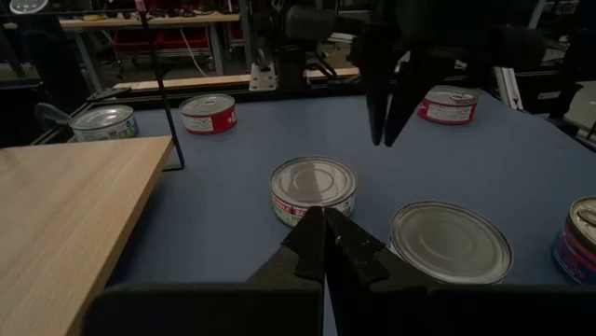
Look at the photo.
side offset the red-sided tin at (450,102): Right by 21.3 cm
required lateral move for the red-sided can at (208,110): Left
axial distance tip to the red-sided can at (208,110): 35.4 cm
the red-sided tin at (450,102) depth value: 44.8 cm
